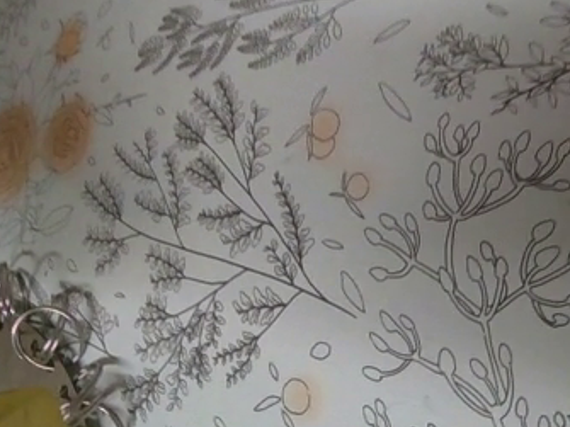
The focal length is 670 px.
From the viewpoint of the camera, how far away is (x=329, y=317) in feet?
0.551

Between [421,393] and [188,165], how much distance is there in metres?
0.101

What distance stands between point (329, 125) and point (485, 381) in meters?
0.075

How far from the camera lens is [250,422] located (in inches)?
7.12

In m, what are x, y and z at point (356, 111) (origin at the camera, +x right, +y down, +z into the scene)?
(0.018, -0.026, 0.169)

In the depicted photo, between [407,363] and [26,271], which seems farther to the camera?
[26,271]

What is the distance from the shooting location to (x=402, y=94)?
16.0 centimetres

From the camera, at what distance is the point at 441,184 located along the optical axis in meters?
0.151

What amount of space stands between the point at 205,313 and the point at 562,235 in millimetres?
105

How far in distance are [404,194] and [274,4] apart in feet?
0.242

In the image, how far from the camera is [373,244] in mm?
161

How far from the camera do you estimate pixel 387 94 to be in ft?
0.535

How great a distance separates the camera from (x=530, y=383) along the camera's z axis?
13.3cm

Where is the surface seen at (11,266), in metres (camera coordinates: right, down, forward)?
(-0.103, 0.019, 0.268)

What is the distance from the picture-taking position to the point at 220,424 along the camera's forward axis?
0.188 metres

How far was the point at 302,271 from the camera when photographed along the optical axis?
175 millimetres

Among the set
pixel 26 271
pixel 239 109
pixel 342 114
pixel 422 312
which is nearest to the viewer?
pixel 422 312

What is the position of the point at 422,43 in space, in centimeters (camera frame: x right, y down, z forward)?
(3.4, -4.2, 15.8)

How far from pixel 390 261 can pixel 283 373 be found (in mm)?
43

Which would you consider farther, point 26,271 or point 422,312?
point 26,271

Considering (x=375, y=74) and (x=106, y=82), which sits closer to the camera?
(x=375, y=74)

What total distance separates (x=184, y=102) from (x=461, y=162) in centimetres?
10.0

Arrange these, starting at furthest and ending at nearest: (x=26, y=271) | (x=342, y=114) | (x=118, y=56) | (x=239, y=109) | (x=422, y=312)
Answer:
1. (x=26, y=271)
2. (x=118, y=56)
3. (x=239, y=109)
4. (x=342, y=114)
5. (x=422, y=312)
